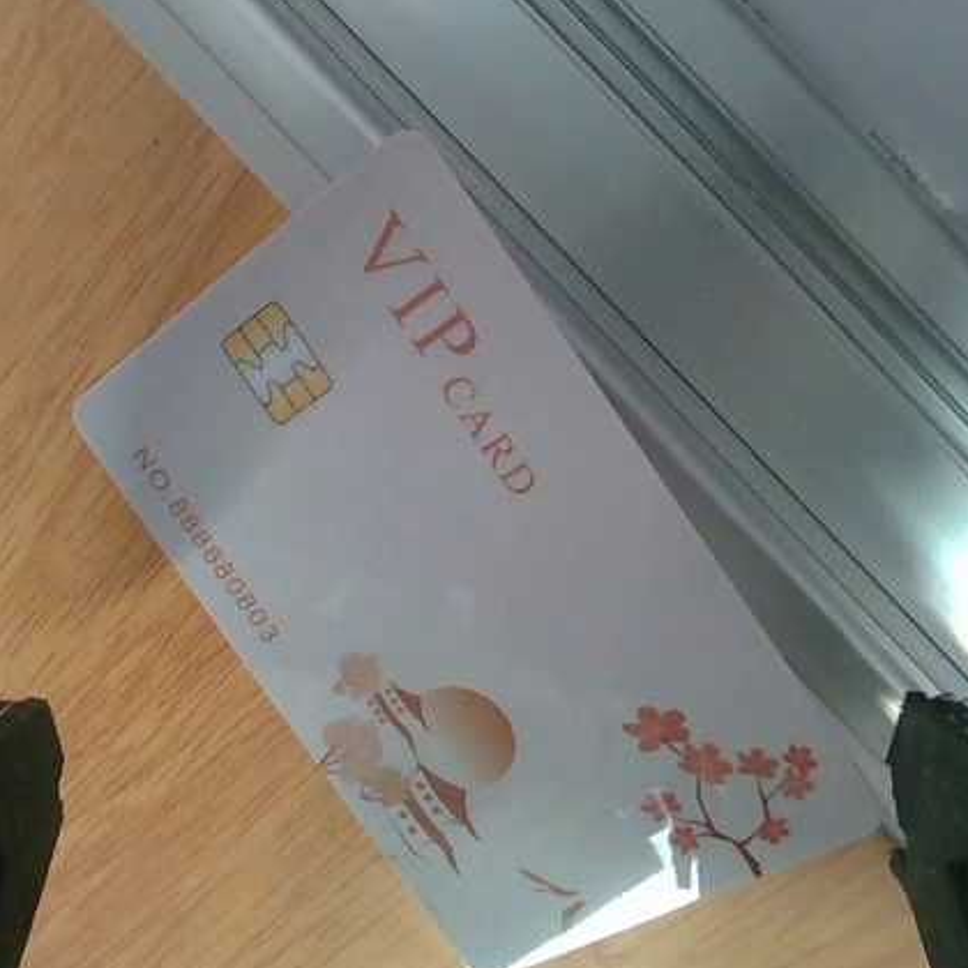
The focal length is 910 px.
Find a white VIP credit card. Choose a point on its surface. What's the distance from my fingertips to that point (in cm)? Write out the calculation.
Where the fingertips would meet: at (474, 745), depth ≈ 9.5 cm
White VIP credit card: at (365, 443), depth ≈ 9.7 cm
Forward = object depth − fingertip depth = 9.7 − 9.5 = 0.2 cm
Right of the fingertips ≈ -1.2 cm
Down from the fingertips ≈ -3.2 cm
Distance = √(forward² + right² + down²) = √(0.2² + (-1.2)² + (-3.2)²) = 3.4 cm
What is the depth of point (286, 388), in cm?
9.8
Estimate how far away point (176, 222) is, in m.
0.10
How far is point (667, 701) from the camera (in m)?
0.10
